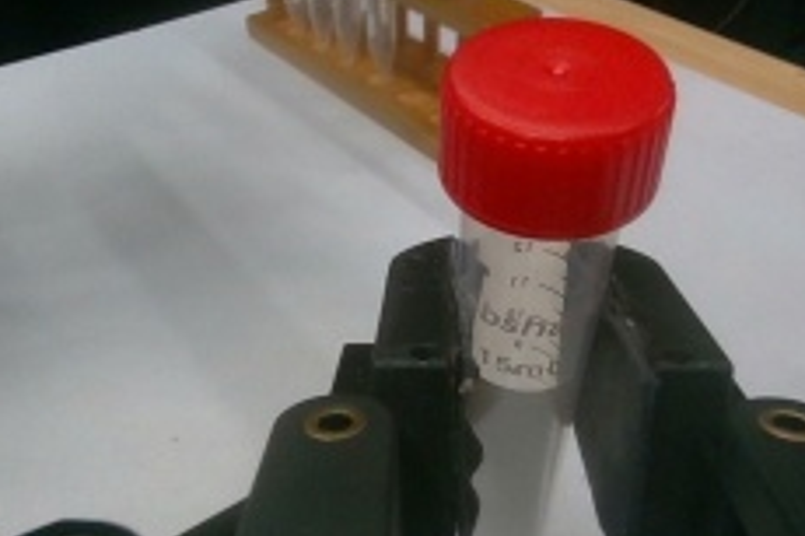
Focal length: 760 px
**Question:** Is the measured width of the red cap at (561,92) below 0.7 centimeters?
**Answer:** no

**Question:** Give the horizontal direction the red cap at (561,92) has to move in to be centred in the image.
**Answer:** left

